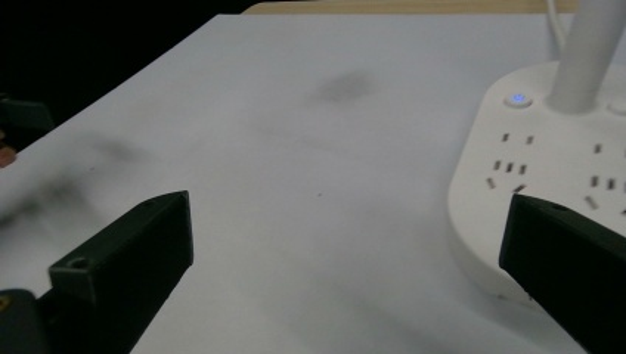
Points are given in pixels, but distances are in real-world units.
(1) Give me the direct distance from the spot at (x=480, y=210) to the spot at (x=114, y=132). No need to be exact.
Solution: 17 inches
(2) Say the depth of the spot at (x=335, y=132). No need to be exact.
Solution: 11 inches
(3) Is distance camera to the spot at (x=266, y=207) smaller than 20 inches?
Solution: yes
